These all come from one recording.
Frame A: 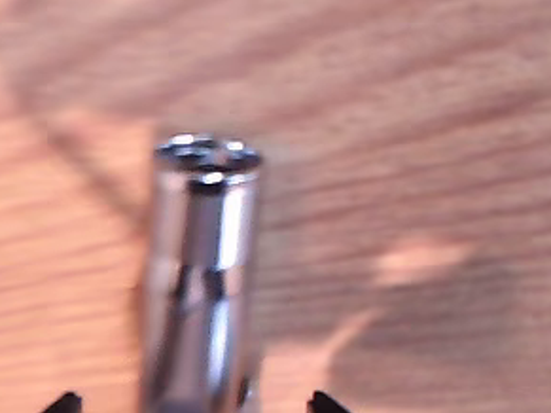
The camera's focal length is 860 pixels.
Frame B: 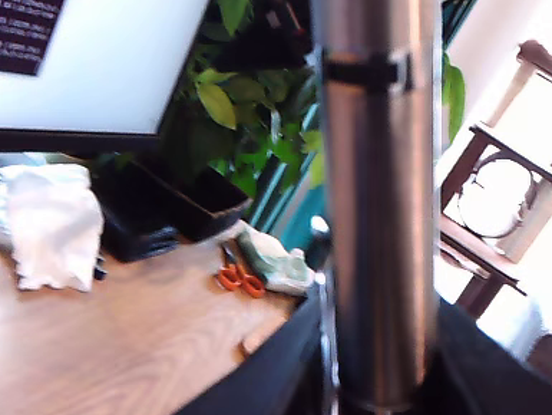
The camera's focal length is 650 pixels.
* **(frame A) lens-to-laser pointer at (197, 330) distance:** 12.6 centimeters
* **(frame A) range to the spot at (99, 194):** 13.8 centimeters
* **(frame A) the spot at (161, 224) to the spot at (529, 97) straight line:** 5.3 centimeters
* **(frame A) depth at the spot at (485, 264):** 12.9 centimeters
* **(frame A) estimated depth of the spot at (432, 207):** 12.8 centimeters
